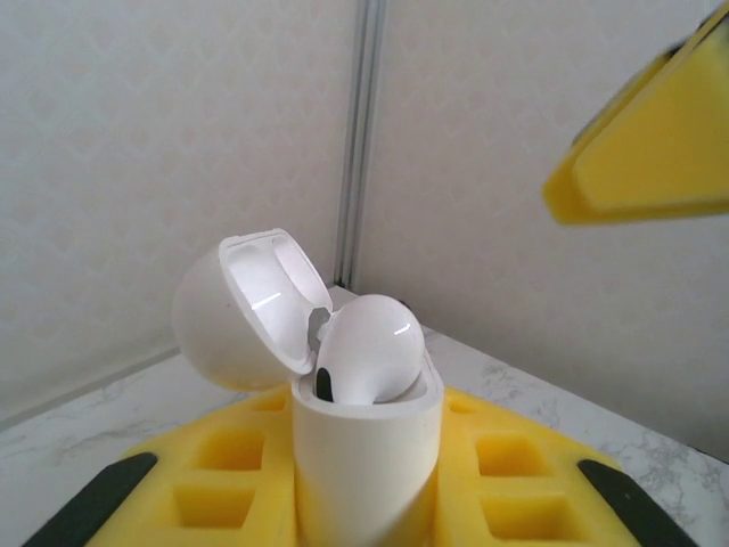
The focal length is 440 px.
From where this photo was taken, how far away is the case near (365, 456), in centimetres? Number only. 5.4
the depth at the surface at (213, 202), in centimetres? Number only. 63.9
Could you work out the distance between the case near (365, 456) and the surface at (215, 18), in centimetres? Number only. 62.1
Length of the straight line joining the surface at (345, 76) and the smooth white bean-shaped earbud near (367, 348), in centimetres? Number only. 78.9
